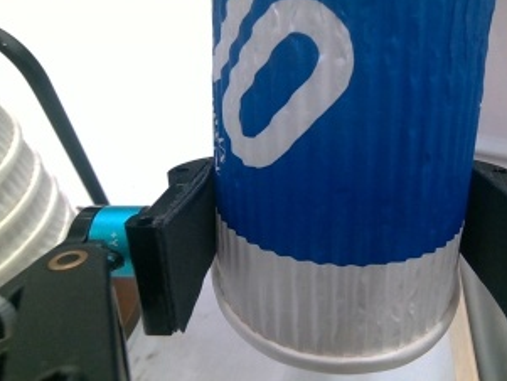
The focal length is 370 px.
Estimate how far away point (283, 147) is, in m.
0.06
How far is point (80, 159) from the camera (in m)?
0.15
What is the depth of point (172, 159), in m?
0.26
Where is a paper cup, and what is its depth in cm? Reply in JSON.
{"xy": [349, 54], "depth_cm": 5.5}
